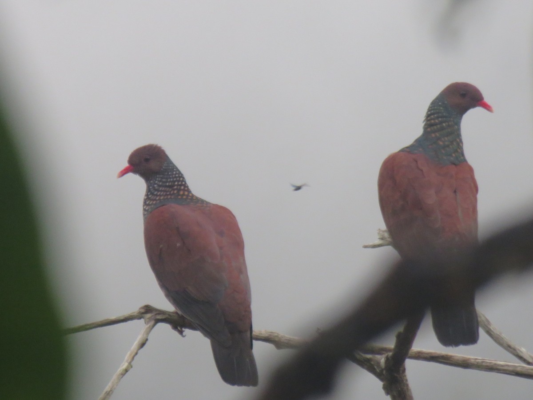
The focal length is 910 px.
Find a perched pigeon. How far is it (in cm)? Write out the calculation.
Location: (437, 206)
Opposite edges: (435, 98), (444, 345)
Span in the image = √((444 − 435)² + (345 − 98)²) = 247 px
Actual span ≈ 30.0 cm
Distance = focal length × actual span ÷ span in the image = 910 × 30.0 ÷ 247 = 110.5 cm
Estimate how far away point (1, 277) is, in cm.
44.3
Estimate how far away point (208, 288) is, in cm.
108.4
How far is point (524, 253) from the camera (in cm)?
47.1
